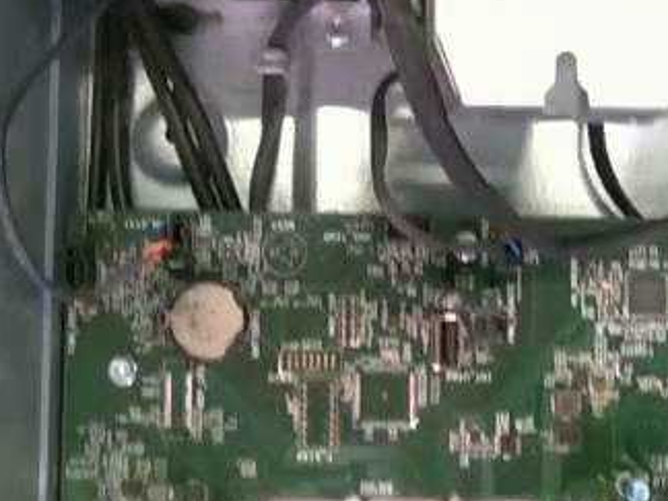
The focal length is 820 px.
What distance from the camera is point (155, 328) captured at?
22.8 centimetres

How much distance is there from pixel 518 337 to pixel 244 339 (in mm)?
76

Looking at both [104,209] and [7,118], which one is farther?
[104,209]

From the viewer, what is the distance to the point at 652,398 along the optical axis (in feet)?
0.734

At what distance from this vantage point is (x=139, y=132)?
25.1cm

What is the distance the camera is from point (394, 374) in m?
0.226

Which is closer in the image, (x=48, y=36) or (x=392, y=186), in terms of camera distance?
(x=48, y=36)

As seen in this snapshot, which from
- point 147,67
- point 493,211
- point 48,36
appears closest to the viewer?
point 493,211

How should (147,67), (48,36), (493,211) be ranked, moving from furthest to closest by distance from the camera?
(147,67)
(48,36)
(493,211)

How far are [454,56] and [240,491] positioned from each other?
13.5 cm

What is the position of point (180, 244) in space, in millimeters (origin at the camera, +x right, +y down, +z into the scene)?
(-40, -1, 218)

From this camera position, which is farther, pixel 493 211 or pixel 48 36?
pixel 48 36

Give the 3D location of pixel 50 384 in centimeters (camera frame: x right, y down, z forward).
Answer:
(-7.6, 3.6, 22.2)

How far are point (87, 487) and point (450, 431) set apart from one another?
0.331 feet

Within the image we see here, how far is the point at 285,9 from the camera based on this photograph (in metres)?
0.248

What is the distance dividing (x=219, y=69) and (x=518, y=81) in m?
0.126

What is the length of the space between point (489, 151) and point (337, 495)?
11.0 cm

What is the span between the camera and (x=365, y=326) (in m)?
0.227

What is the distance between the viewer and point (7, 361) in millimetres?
199

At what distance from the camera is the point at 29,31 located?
0.691ft

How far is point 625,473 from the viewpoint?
0.728 feet

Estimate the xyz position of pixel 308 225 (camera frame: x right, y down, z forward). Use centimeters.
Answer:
(-0.7, -0.7, 23.1)

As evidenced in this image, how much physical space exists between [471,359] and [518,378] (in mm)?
14
